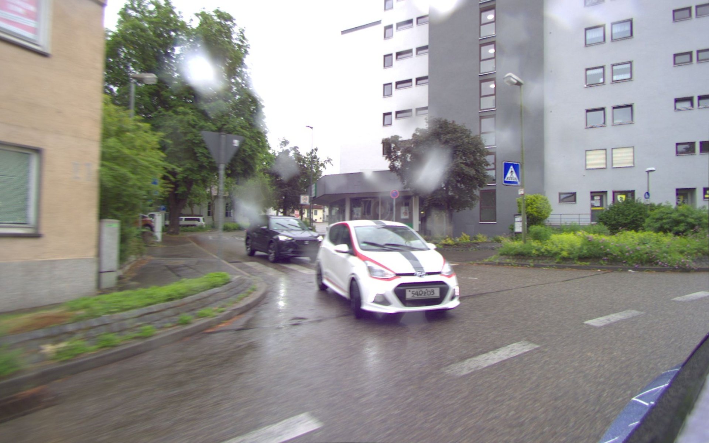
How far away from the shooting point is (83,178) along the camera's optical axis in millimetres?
7144

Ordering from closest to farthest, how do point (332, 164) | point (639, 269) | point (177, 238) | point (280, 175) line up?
point (639, 269) < point (177, 238) < point (280, 175) < point (332, 164)

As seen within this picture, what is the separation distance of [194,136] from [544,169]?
23.2 meters

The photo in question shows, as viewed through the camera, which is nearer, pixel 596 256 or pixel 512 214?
pixel 596 256

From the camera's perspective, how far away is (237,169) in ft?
78.5

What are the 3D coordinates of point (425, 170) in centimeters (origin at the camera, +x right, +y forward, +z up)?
(386, 1864, 232)

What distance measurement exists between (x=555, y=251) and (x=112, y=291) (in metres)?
12.2

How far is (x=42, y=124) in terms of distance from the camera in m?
6.57

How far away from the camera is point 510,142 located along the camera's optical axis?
26845 mm

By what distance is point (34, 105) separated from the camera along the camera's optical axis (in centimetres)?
648

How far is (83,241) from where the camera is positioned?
7131mm

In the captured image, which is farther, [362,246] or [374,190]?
[374,190]

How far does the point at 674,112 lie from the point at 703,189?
491 cm

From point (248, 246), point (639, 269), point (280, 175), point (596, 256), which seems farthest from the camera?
point (280, 175)

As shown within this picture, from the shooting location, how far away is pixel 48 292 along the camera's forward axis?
660cm

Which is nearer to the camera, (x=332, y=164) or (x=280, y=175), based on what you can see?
(x=280, y=175)

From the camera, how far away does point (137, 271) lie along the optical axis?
33.5ft

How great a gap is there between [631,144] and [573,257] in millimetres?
17898

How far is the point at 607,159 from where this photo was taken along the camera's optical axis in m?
24.4

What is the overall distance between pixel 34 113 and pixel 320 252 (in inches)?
226

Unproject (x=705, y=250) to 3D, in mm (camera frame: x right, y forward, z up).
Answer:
(10420, 10753, -938)

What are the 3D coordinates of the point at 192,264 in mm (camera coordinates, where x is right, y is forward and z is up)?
(-5019, 11735, -1439)

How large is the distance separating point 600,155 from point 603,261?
17.4m
